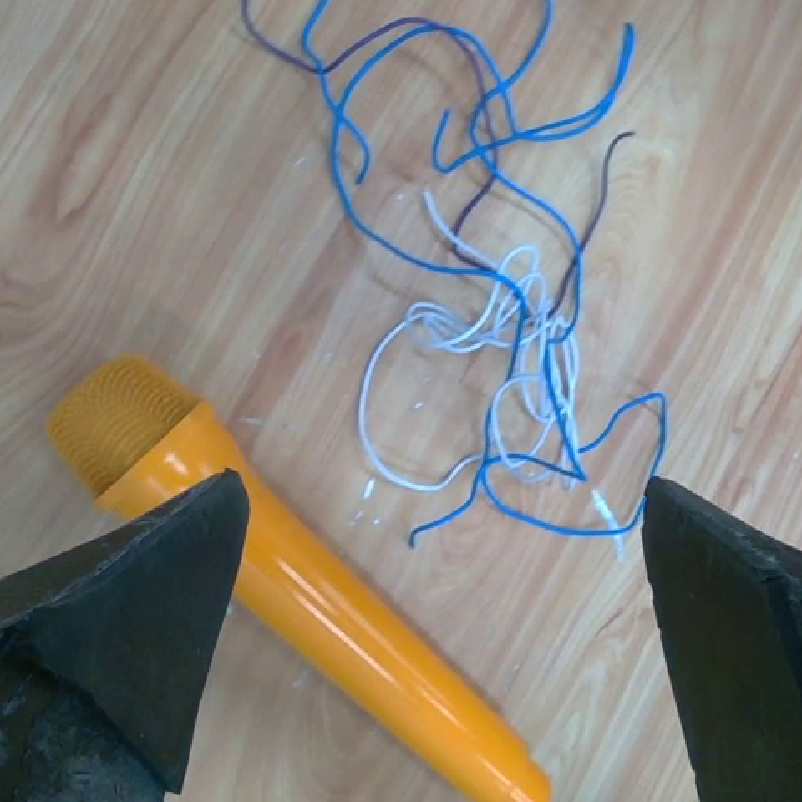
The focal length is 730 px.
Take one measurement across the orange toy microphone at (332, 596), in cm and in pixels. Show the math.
Physical span ≈ 21.5 cm
Endpoints: (71, 391), (527, 749)
Span in pixels = √((527 - 71)² + (749 - 391)²) = 580 px
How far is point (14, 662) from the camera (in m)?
0.070
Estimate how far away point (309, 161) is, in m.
0.276
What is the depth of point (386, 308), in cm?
28.5
